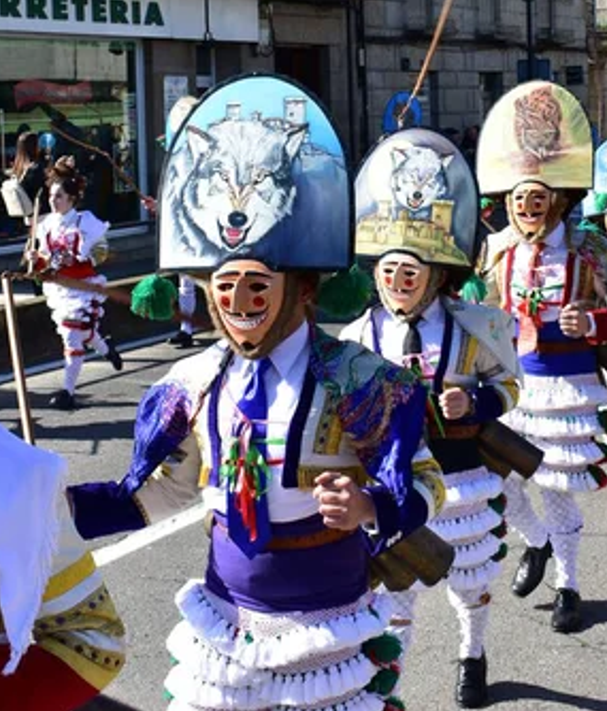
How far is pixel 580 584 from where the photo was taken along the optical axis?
25.5 ft

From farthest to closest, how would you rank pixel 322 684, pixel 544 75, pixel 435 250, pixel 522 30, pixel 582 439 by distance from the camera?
pixel 522 30
pixel 544 75
pixel 582 439
pixel 435 250
pixel 322 684

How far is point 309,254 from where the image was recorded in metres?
4.10

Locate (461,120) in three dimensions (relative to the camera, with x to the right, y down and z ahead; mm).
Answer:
(3354, -5007, 34404)

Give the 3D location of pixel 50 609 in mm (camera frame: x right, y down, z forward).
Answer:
(-475, 477, 3048)

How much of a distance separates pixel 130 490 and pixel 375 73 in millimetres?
27592

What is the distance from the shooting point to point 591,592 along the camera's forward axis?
7.65 meters

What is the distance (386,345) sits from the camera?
19.1 feet

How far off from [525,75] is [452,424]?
2160 cm

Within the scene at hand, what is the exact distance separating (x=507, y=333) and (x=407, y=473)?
1.95 metres

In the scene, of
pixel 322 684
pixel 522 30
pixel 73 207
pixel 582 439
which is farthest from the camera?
pixel 522 30

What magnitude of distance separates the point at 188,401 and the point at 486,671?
256 centimetres

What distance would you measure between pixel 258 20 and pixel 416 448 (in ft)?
76.8

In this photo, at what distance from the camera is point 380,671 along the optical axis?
4319 millimetres

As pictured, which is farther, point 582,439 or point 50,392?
point 50,392

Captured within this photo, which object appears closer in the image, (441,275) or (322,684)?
(322,684)

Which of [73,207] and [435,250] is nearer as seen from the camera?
[435,250]

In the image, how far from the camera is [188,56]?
25281 mm

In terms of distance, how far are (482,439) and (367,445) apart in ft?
6.06

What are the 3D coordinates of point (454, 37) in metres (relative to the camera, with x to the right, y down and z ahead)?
(3.14, -6.62, 33.62)

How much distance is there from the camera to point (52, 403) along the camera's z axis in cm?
1310

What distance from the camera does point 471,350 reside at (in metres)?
5.79

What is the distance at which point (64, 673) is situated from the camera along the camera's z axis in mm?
2997
